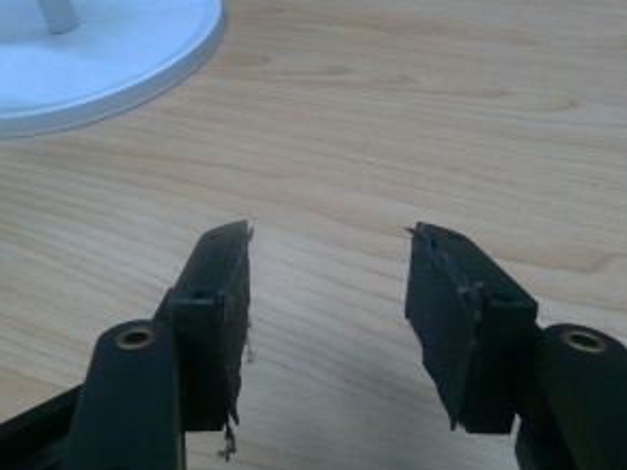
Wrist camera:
Depth of the spot at (516, 197) from the viewer? -> 19.9 cm or so.
Estimate depth: the spot at (162, 158). -> 22.2 cm or so.
Looking at this photo, is the spot at (173, 98) or the spot at (576, 264) farther from where the picture was taken? -> The spot at (173, 98), I'd say.
